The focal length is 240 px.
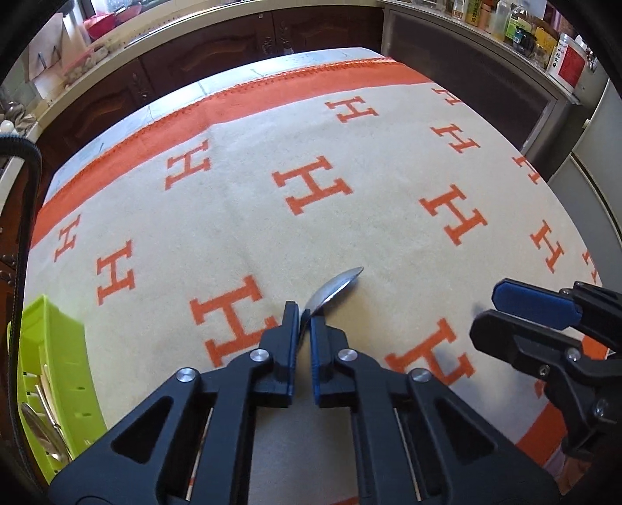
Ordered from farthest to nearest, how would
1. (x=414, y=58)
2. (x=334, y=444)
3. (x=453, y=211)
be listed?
(x=414, y=58)
(x=453, y=211)
(x=334, y=444)

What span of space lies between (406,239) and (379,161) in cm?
7.5

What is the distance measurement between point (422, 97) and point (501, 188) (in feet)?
0.538

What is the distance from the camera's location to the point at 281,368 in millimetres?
77

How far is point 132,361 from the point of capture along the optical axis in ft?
0.382

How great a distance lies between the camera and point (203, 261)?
15.0cm

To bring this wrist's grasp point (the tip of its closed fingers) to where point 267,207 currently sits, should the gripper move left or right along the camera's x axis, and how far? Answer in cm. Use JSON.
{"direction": "left", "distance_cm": 2.6}

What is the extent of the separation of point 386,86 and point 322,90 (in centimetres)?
9.2

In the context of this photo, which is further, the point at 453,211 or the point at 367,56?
the point at 367,56

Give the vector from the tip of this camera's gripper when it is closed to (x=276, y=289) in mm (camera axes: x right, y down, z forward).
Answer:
(-17, -7, 9)

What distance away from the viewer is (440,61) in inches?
18.14

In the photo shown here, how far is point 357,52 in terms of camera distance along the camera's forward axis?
34.1 cm

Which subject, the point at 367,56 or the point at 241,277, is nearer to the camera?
the point at 241,277

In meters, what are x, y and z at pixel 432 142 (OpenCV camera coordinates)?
(0.128, -0.101, 0.201)

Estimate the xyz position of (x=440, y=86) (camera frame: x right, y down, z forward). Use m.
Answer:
(0.214, -0.248, 0.273)

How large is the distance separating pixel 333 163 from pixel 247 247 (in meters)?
0.096

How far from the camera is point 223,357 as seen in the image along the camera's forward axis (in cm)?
12.1

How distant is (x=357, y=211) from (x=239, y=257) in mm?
86

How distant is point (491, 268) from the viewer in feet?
0.453

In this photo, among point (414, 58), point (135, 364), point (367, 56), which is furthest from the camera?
point (414, 58)

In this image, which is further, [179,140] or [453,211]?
[179,140]

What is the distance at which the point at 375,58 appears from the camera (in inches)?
12.66

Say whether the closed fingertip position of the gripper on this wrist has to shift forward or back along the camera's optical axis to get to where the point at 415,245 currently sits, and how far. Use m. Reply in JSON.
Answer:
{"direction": "forward", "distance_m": 0.019}

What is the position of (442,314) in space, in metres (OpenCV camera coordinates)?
(0.086, 0.044, 0.127)

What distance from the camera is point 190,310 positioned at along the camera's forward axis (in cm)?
13.4

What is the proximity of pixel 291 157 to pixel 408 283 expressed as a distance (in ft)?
0.440

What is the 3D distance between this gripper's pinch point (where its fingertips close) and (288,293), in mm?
13
